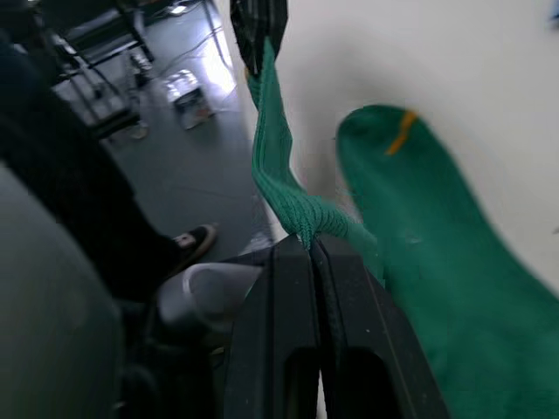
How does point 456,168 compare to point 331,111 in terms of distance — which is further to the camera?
point 331,111

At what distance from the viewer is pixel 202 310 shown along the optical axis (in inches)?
13.98

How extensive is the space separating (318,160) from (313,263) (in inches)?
8.34

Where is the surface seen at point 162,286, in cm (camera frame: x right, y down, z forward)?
(-13.4, 9.1, 38.8)

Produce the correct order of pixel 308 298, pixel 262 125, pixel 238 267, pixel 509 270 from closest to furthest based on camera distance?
pixel 308 298
pixel 262 125
pixel 509 270
pixel 238 267

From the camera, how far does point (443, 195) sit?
0.759ft

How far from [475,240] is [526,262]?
0.092 feet

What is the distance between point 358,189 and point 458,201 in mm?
67

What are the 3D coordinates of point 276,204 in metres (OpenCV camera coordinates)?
(-0.001, -0.001, 0.106)

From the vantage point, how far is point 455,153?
24.6cm

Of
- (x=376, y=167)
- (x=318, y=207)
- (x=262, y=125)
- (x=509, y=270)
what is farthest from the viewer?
(x=376, y=167)

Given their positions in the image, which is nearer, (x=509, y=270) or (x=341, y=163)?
(x=509, y=270)

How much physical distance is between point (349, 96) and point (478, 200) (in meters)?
0.15

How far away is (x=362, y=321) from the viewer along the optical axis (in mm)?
61

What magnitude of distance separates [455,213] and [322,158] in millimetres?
108

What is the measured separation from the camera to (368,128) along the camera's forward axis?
0.892 ft

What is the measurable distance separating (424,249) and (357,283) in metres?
0.17

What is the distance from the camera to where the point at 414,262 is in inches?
8.36

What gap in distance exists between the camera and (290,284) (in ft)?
0.22

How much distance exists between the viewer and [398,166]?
25.4 cm

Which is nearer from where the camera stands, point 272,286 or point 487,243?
point 272,286

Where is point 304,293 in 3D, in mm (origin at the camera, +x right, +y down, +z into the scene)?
(5, 17, 65)

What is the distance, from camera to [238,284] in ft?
1.36
